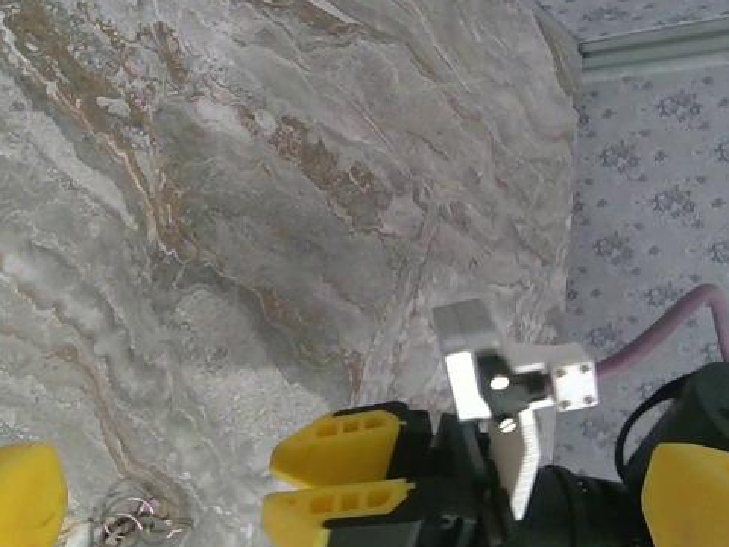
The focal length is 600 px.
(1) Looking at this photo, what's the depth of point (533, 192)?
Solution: 63.5 centimetres
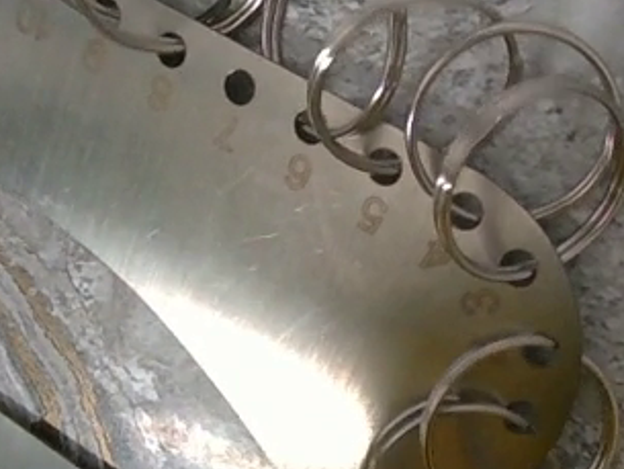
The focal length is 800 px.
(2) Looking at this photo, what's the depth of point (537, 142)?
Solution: 8.7 centimetres
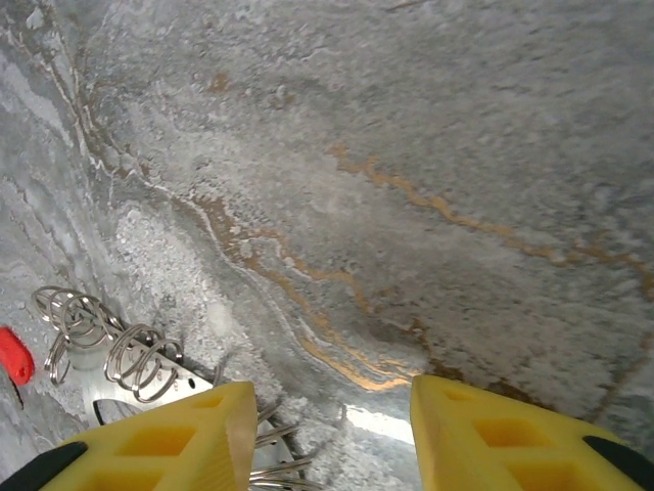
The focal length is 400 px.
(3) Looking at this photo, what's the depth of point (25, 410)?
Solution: 26.1 centimetres
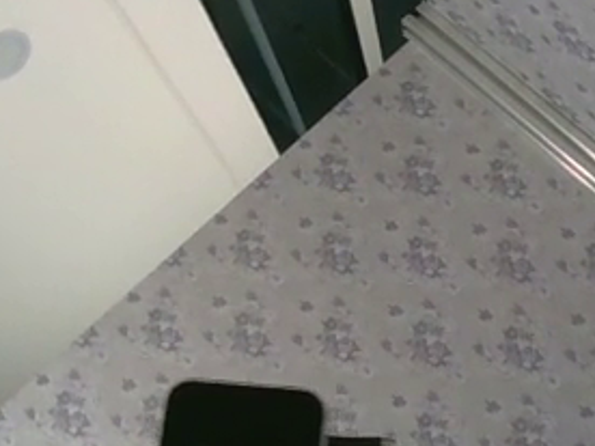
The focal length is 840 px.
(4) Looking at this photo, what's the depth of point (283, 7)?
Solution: 294.6 centimetres
